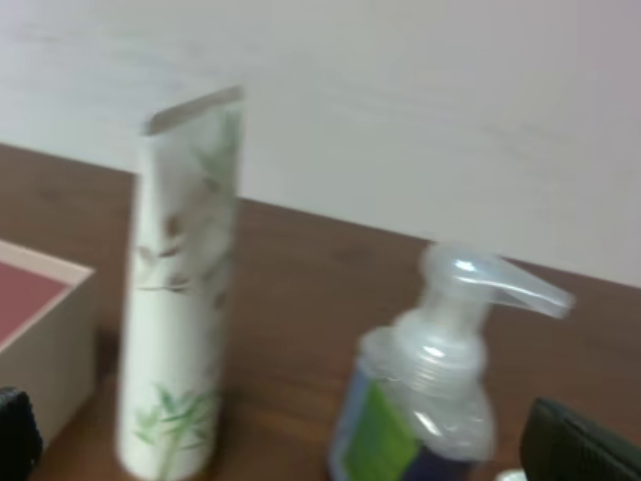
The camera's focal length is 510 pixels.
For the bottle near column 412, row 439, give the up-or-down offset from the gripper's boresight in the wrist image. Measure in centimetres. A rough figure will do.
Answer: 9 down
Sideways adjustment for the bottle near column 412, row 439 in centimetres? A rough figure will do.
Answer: 6 to the right
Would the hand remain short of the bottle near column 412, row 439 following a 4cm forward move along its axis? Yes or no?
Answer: Yes
